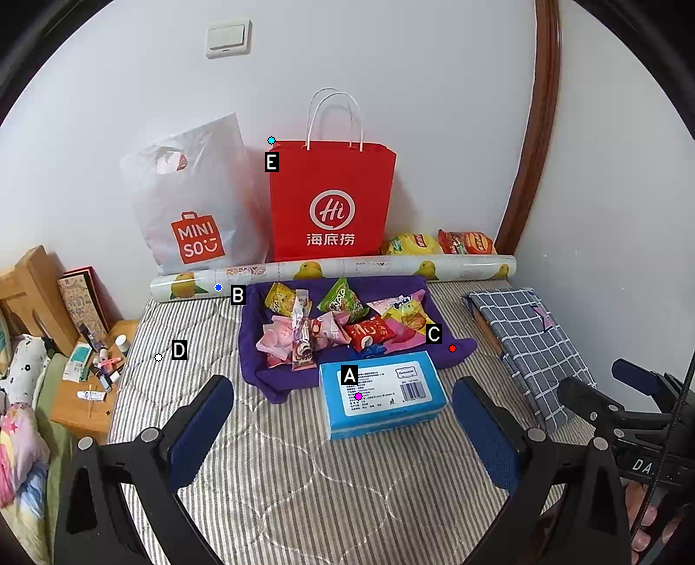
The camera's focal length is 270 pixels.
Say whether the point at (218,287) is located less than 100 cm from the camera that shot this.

yes

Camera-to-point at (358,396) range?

Roughly 31.0 cm.

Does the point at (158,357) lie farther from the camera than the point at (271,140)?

no

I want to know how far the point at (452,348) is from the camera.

I'd say 40.6 cm.

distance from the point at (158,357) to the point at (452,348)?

50.0 cm or so.

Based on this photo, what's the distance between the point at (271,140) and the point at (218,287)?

I'd say 31.5 cm.

